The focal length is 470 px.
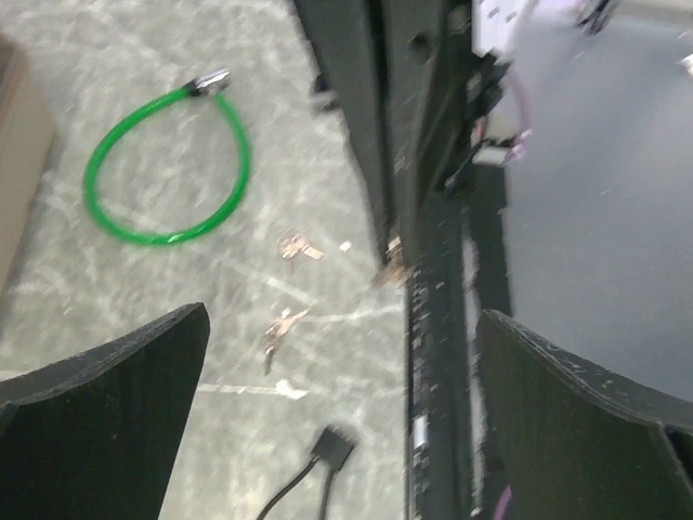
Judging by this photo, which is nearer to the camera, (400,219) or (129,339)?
(129,339)

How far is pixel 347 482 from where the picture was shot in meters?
0.453

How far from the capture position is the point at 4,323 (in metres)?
0.487

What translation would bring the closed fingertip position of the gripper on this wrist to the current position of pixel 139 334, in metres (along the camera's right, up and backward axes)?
(-0.049, 0.000, 0.034)

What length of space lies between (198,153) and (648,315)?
1.930 ft

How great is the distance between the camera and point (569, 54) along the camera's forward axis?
2.384ft

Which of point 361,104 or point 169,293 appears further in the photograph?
point 169,293

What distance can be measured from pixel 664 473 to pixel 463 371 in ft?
1.530

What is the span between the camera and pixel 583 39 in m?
0.745

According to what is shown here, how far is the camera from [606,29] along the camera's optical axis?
2.498 feet

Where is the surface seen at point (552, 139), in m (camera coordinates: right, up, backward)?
(0.292, 0.171, -0.650)

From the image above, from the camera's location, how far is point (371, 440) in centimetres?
47.1

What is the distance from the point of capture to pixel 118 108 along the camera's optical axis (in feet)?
1.999

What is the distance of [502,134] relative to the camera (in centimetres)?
63.9

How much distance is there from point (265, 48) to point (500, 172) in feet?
1.236

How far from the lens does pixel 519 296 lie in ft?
1.790

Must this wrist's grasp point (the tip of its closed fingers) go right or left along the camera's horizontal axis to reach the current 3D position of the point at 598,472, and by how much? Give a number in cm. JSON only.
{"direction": "right", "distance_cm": 4.1}

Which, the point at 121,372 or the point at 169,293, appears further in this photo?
the point at 169,293

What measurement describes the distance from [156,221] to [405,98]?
452 millimetres

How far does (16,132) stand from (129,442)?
523mm

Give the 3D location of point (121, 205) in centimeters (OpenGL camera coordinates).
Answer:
(-26.2, 6.4, -55.3)

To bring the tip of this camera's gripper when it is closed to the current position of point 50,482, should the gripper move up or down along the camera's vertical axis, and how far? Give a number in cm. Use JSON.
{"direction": "down", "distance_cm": 1.7}

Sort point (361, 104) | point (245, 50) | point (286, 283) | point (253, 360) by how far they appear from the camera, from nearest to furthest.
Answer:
1. point (361, 104)
2. point (253, 360)
3. point (286, 283)
4. point (245, 50)

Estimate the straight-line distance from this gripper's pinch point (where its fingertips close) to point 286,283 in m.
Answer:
0.388

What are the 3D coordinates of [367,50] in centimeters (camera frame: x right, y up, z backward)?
(0.8, 7.4, -16.5)

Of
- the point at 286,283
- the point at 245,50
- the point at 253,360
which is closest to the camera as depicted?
the point at 253,360

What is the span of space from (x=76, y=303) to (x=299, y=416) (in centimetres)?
26.5
